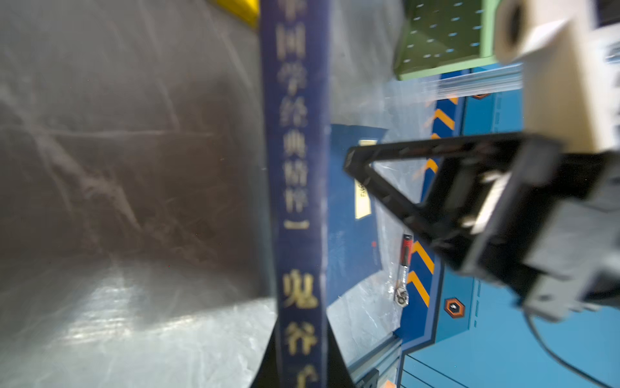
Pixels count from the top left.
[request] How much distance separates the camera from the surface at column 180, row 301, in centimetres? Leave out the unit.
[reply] 13.2
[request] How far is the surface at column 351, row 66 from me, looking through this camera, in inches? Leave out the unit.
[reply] 10.2
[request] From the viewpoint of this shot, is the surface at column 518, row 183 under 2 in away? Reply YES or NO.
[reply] NO.
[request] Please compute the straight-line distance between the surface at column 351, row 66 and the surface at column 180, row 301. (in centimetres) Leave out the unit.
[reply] 27.2
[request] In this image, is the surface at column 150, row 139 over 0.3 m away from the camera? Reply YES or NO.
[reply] NO.
